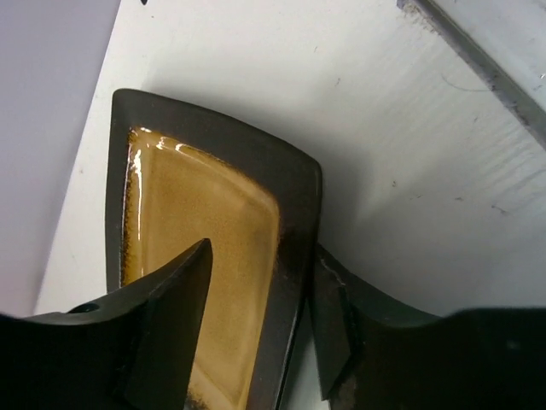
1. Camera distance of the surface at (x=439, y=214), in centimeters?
11.2 centimeters.
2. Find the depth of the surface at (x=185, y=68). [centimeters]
20.6 centimeters.
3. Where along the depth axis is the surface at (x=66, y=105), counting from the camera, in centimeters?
32.1 centimeters.
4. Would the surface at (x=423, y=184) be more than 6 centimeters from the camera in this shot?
Yes.
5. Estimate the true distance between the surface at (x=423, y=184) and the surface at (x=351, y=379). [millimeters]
73 millimeters.
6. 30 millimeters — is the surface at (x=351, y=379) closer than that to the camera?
No.
